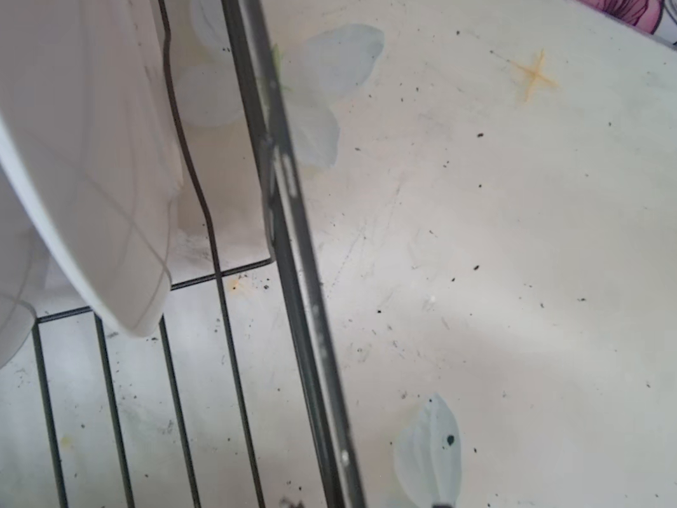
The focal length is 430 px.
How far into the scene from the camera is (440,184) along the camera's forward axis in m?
0.231

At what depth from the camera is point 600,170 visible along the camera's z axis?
23.7cm

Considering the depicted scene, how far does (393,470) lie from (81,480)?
0.480 feet

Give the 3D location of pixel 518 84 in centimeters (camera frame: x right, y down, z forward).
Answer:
(10.3, -8.8, 24.2)

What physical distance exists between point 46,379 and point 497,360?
0.220m

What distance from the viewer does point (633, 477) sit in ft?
0.688

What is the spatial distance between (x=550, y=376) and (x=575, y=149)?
0.395 feet

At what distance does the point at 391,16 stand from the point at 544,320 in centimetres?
17.8

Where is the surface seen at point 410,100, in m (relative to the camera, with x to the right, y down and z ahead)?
(0.041, -0.077, 0.238)

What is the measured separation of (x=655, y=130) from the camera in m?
0.241

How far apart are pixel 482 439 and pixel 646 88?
0.696ft

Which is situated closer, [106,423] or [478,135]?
[106,423]

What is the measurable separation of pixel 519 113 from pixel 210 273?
18.7 cm

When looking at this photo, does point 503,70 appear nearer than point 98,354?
No

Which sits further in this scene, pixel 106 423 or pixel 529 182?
pixel 529 182

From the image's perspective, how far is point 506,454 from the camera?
20.9 cm

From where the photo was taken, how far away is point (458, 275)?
22.3 cm

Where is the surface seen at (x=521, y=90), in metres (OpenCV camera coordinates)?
(0.105, -0.085, 0.242)

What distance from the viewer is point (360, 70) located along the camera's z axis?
0.783 feet

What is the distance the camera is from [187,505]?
0.657ft

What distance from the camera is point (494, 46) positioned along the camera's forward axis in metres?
0.245
